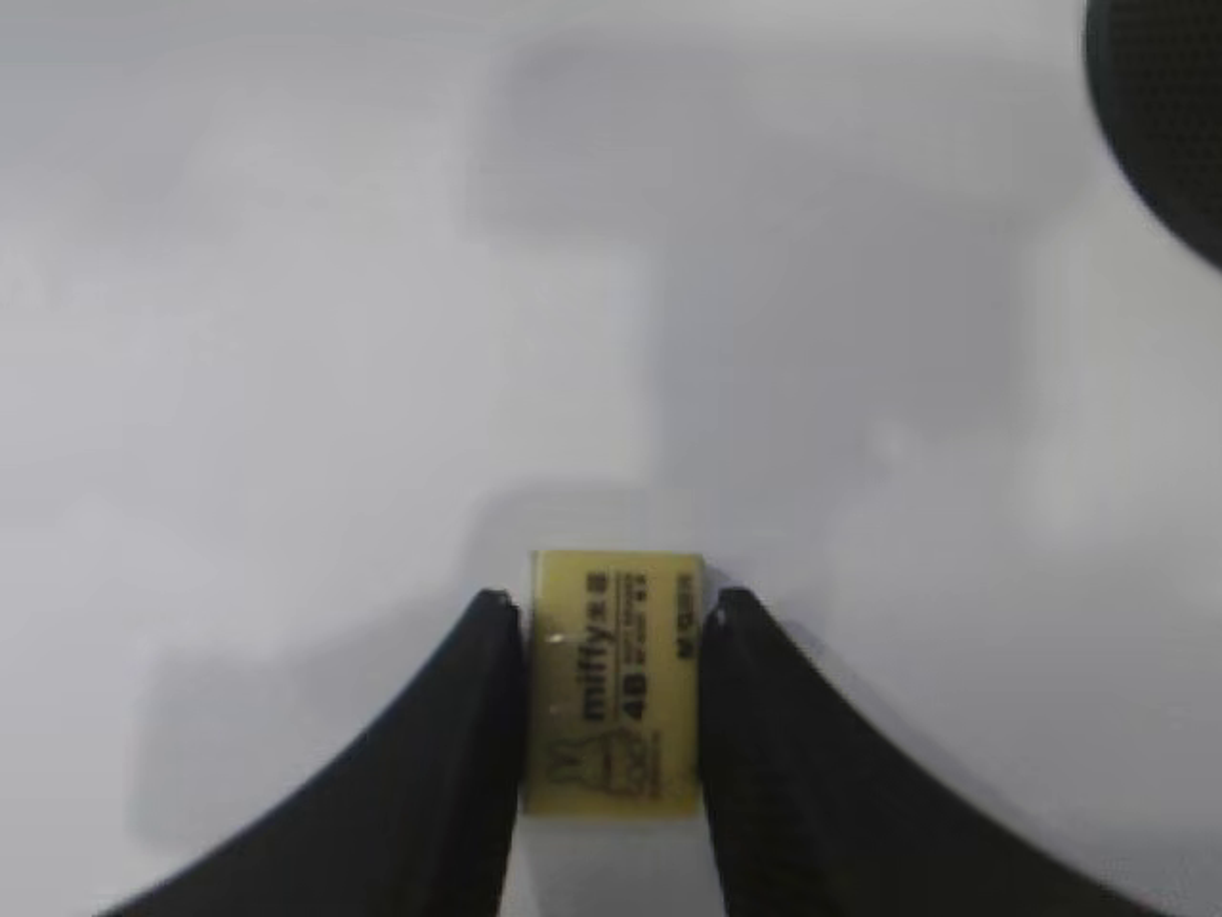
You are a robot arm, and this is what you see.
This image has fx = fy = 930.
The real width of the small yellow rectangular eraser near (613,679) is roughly 1.9 cm.
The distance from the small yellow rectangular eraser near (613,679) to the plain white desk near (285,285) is 7.0 cm.
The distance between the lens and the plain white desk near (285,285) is 13.0 cm.
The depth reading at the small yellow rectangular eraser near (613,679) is 10.8 cm.
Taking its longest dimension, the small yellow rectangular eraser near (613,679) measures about 3.0 cm.
